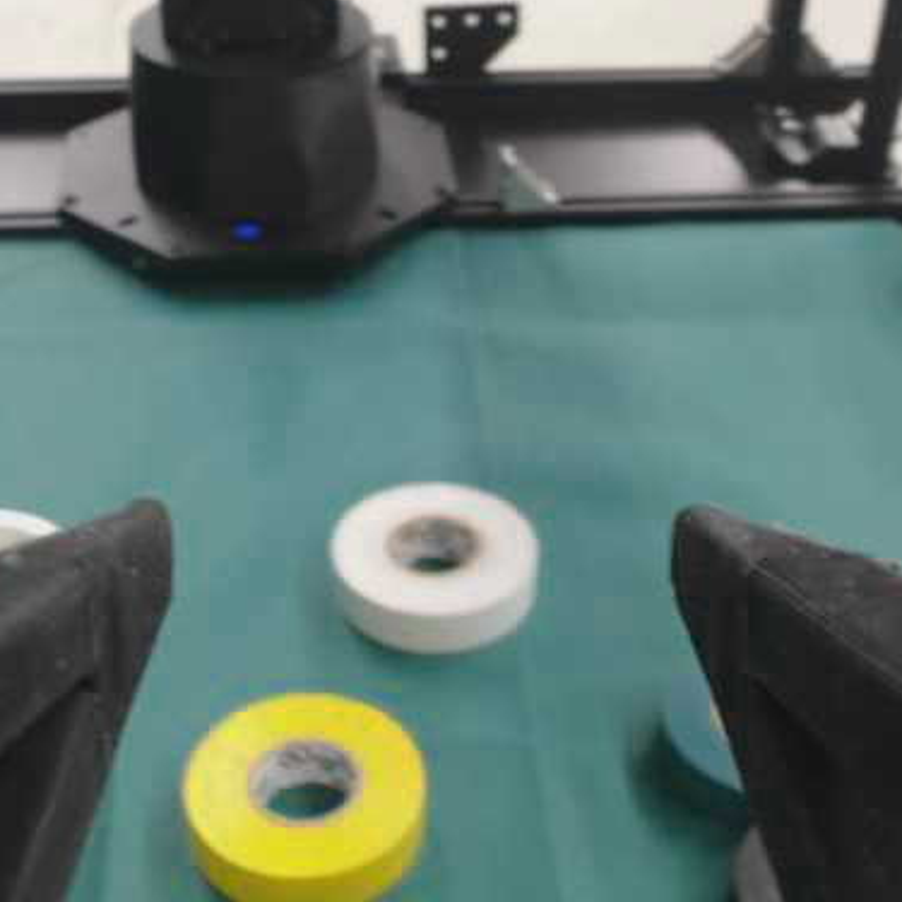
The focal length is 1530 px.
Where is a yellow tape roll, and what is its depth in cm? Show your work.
Pixel: (330, 756)
Opposite edges: (184, 806), (424, 806)
Size in the image = 424 - 184 = 240 px
Physical size ≈ 7.4 cm
Depth = focal length * physical size / size in the image = 1530 * 7.4 / 240 = 47.2 cm
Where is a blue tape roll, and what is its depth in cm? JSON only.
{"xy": [693, 732], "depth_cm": 50.0}
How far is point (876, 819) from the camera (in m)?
0.131
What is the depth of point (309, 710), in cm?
50.2
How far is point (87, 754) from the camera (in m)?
0.142
